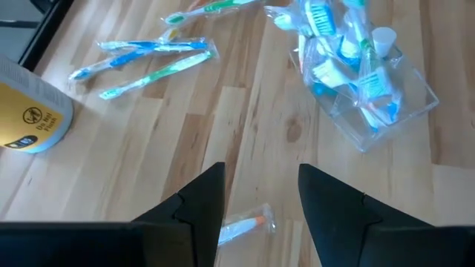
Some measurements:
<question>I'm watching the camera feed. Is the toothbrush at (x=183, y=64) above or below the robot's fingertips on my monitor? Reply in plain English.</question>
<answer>In the 2D image, the toothbrush at (x=183, y=64) is above the robot's fingertips.</answer>
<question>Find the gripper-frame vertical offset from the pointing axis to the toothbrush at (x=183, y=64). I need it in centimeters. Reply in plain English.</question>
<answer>The gripper's vertical error to the toothbrush at (x=183, y=64), expressed in its own frame, is 3.2 centimeters up.</answer>
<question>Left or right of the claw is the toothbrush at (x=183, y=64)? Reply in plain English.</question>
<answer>To bring the tool in line with the toothbrush at (x=183, y=64), nudge it left.</answer>
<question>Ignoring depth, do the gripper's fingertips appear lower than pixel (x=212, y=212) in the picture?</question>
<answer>No.</answer>
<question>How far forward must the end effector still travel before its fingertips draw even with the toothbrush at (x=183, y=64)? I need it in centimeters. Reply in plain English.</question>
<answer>In the pointing direction, the distance still to close between the jaws and the toothbrush at (x=183, y=64) is 29.2 centimeters.</answer>
